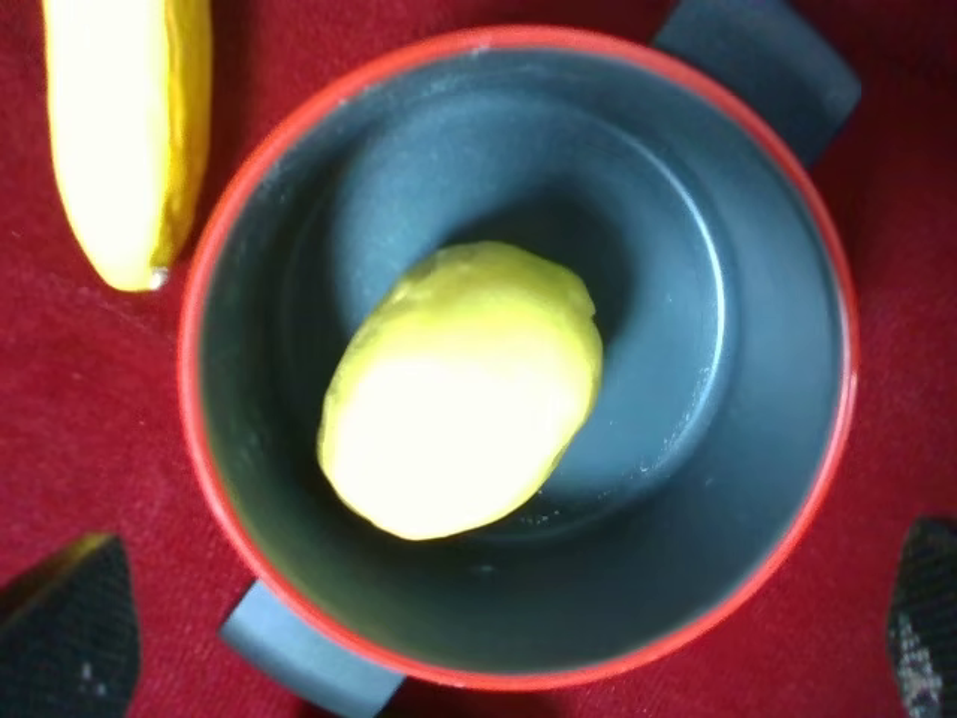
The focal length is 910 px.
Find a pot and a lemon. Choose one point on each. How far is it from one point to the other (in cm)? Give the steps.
Pot: pixel (778, 449), depth ~ 22.6 cm
Lemon: pixel (461, 389), depth ~ 20.6 cm
Difference across the image ~ 7.9 cm
Depth difference = 22.6 - 20.6 = 2.0 cm
Straight-line distance = sqrt(difference across the image**2 + depth difference**2) = sqrt(7.9**2 + 2.0**2) = 8.1 cm
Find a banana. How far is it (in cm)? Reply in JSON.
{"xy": [127, 135], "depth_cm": 23.5}
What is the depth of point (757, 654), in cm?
28.3
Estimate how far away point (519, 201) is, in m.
0.261
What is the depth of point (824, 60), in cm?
22.0
